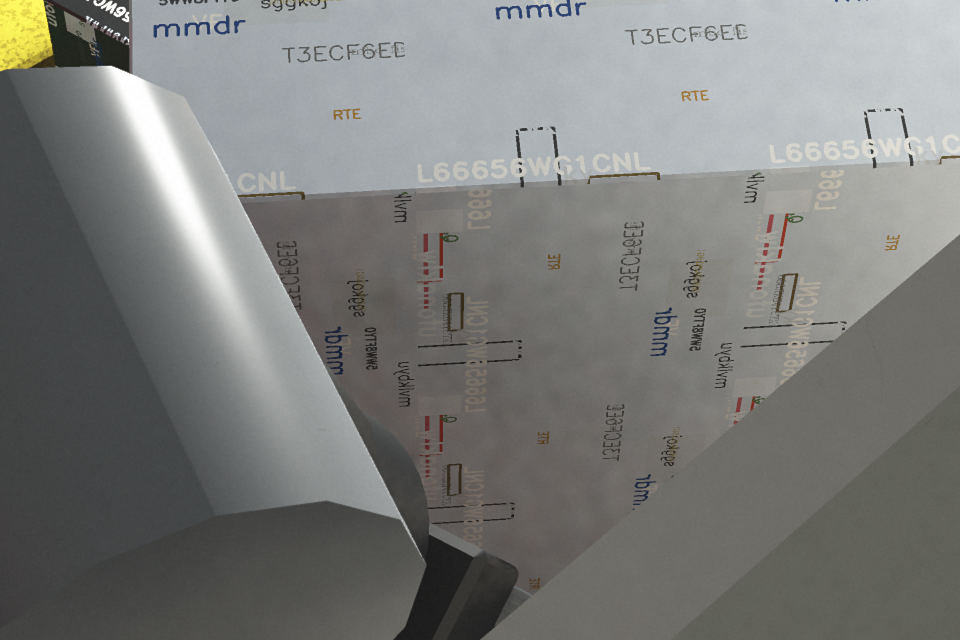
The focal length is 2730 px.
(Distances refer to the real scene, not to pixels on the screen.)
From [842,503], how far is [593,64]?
19.1cm

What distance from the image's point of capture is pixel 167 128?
0.434m

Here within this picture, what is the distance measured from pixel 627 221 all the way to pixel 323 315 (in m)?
0.075

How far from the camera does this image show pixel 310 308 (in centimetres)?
62.4

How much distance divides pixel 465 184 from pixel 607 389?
93 mm

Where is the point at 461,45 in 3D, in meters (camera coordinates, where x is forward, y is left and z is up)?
(0.611, 0.004, 0.061)

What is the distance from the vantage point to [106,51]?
0.799 metres

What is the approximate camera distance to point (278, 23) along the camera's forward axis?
0.614m

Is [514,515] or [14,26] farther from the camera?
[14,26]

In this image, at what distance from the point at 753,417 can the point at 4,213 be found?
0.408ft

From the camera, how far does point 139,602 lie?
390mm

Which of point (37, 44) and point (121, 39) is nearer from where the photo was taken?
point (121, 39)

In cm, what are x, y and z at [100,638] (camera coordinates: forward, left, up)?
(39.3, 5.5, -4.6)

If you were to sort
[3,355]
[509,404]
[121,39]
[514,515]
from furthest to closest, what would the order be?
[121,39] > [514,515] > [509,404] > [3,355]

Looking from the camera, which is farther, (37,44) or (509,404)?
(37,44)

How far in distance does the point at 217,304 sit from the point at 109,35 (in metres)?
0.397

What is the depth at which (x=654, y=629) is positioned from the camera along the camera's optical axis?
422 millimetres

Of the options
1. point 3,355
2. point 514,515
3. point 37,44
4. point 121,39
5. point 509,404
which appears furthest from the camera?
point 37,44

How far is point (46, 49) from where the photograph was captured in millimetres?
929

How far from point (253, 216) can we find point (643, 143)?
3.40 inches

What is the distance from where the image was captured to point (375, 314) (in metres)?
0.628

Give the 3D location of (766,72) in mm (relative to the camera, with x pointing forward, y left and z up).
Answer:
(608, -64, 55)

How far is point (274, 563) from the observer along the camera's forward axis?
0.399m
